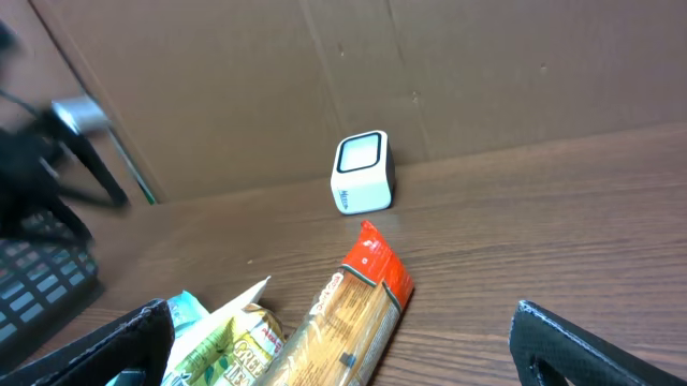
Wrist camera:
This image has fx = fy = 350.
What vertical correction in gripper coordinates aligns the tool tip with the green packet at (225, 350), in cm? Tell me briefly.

Move the gripper 19.0cm down.

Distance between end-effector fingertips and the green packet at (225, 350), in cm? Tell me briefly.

About 26.5cm from the green packet at (225, 350).

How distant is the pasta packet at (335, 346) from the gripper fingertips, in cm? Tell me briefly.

I estimate 19.8cm.

